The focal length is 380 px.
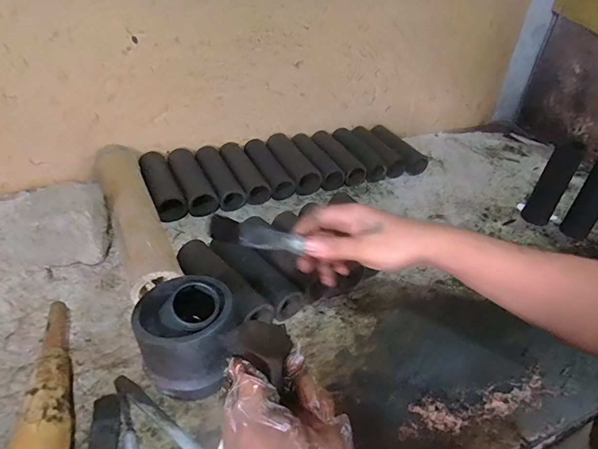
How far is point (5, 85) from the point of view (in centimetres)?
67.8

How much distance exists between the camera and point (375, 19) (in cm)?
81.2

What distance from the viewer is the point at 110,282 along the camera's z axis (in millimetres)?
601

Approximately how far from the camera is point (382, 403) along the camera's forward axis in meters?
0.452

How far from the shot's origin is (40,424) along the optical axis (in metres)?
0.383

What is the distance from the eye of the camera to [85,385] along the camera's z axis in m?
0.468

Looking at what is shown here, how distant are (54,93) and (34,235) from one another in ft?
0.930

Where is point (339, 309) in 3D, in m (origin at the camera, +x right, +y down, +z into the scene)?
(0.061, 0.127, 0.568)

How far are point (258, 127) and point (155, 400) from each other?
60.5 cm

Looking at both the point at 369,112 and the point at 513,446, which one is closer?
the point at 513,446

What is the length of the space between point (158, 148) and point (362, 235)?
1.980 feet

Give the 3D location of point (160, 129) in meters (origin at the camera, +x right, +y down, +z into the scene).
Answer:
(-0.280, -0.194, 0.811)

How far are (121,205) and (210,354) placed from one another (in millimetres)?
333

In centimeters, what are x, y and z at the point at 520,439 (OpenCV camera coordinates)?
(25.4, 24.5, 41.5)

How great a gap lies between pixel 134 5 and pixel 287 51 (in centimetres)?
28.3

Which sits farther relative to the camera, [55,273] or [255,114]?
[255,114]

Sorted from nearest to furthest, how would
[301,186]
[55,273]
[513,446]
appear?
[513,446] → [55,273] → [301,186]

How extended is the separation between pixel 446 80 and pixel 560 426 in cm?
87.1

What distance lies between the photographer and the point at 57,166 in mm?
776

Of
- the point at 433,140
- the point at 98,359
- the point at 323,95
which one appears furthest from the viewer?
the point at 433,140

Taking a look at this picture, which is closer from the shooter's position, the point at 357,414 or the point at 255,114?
the point at 357,414

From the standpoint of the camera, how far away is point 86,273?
617 mm

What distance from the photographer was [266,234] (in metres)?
0.373
